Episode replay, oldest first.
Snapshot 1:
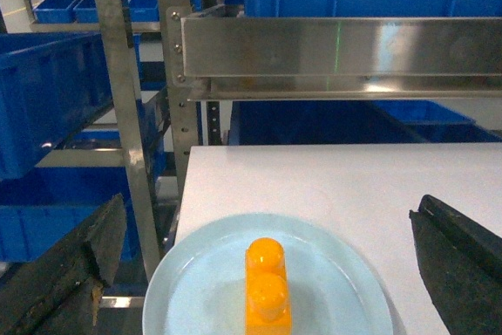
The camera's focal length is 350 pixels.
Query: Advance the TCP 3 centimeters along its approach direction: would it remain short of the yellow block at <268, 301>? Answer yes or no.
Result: yes
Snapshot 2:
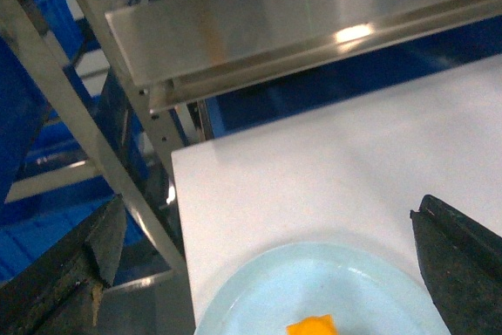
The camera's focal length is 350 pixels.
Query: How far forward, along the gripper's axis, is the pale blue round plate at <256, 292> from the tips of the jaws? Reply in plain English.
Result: Projected onto the approach axis, the distance from the fingertips to the pale blue round plate at <256, 292> comes to 10.1 centimeters.
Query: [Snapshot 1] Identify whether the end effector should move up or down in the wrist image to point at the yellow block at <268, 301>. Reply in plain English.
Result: To aim directly at the yellow block at <268, 301>, the end effector must shift, in its own camera frame, down.
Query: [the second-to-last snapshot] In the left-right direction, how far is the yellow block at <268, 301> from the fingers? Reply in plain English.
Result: The TCP must translate sideways to align with the yellow block at <268, 301>, by 1.4 centimeters right.
